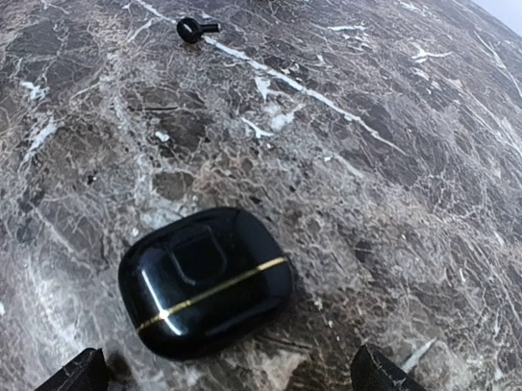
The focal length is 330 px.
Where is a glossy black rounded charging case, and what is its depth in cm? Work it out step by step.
Location: (206, 279)
Opposite edges: (131, 318), (278, 245)
Size in pixels = √((278 − 131)² + (318 − 245)²) = 164 px
Actual size ≈ 5.1 cm
Depth = focal length × actual size ÷ size in pixels = 330 × 5.1 ÷ 164 = 10.3 cm
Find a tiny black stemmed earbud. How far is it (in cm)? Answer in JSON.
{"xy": [191, 30], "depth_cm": 19.4}
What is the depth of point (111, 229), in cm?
12.5
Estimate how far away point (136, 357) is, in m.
0.100
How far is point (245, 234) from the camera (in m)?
0.104
